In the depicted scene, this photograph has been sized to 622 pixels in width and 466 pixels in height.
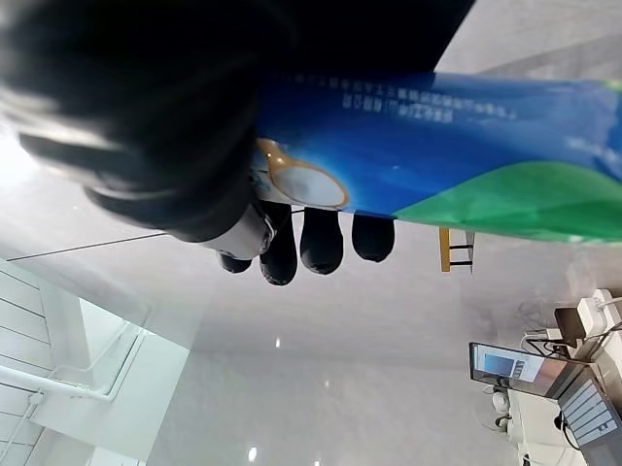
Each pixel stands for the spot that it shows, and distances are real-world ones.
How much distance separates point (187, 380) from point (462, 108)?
2165 millimetres

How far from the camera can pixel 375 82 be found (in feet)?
0.260

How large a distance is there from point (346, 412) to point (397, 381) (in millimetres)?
292

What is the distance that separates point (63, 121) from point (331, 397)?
170.7 centimetres

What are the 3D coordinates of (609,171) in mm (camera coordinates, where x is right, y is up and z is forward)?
(76, 18, 73)

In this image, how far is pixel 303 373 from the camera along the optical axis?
167.1cm

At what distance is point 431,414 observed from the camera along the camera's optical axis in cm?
137.1

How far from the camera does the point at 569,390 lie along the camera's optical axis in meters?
0.865

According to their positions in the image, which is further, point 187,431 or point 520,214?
point 187,431

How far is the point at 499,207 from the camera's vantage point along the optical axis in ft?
0.267

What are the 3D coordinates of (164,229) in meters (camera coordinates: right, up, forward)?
(-0.034, 0.005, 0.081)

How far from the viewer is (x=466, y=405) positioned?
4.393ft

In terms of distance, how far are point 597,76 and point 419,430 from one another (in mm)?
1437

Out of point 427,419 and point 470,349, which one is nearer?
point 470,349

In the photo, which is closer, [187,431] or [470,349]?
[470,349]

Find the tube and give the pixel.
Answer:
(457,155)

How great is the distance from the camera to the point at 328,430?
1.485 m

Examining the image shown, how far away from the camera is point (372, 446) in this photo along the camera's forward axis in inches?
54.66
